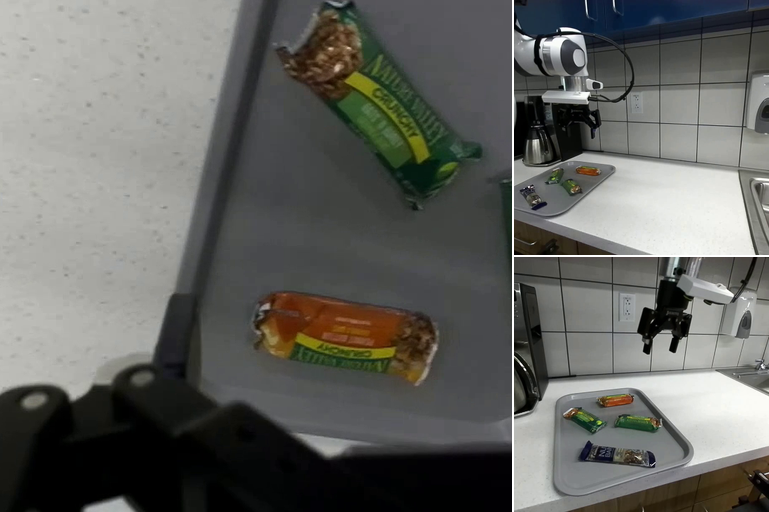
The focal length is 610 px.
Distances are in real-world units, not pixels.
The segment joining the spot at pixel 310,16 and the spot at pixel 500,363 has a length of 11.1 inches.
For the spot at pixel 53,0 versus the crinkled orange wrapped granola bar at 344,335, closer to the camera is the spot at pixel 53,0.
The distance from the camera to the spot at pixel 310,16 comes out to 12.6 inches.
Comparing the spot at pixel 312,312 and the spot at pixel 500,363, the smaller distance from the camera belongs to the spot at pixel 312,312.
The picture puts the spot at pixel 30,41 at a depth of 12.5 inches.
